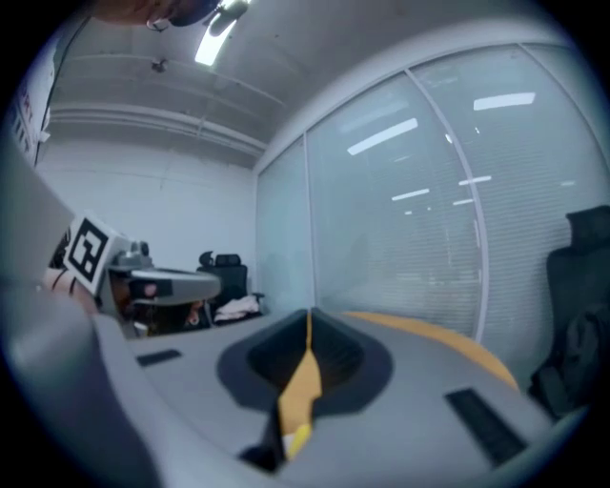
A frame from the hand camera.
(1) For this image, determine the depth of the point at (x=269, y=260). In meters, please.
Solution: 1.671
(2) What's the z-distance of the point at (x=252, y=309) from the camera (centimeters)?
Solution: 146.6
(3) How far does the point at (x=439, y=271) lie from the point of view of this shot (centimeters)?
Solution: 52.6
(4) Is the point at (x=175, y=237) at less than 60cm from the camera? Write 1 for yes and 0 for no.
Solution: 0
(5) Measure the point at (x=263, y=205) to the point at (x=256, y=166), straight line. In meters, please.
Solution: 0.836
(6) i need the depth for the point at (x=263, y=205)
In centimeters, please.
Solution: 184.7
